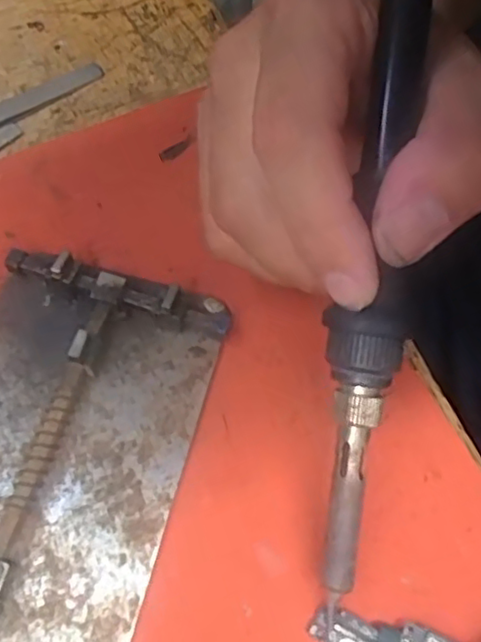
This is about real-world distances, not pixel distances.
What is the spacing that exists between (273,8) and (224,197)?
5.2 cm

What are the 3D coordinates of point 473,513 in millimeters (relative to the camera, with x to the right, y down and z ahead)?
(66, 54, 201)

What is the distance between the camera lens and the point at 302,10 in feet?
0.524

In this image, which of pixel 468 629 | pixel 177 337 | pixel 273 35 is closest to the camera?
pixel 273 35

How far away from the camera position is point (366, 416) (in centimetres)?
17.5

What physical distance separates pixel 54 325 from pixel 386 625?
0.132 meters

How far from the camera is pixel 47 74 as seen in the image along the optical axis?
27.5cm

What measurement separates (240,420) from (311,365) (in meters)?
0.030

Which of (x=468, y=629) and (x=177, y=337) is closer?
(x=468, y=629)

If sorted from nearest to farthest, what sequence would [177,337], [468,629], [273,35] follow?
[273,35] → [468,629] → [177,337]

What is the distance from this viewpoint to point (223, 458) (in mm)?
204

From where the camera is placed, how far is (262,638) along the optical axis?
7.28 inches

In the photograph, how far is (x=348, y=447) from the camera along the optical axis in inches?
6.98

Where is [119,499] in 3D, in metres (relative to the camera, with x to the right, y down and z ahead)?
(-0.037, 0.051, 0.194)

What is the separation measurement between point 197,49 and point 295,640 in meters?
0.234

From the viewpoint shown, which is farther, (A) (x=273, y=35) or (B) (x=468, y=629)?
(B) (x=468, y=629)

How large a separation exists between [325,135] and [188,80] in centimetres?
14.6

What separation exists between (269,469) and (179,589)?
42 millimetres

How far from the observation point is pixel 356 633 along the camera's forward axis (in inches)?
7.25

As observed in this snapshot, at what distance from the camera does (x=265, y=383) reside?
0.702 ft

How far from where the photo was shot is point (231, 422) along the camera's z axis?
20.8cm

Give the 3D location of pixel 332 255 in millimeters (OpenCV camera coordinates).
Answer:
(22, -17, 159)
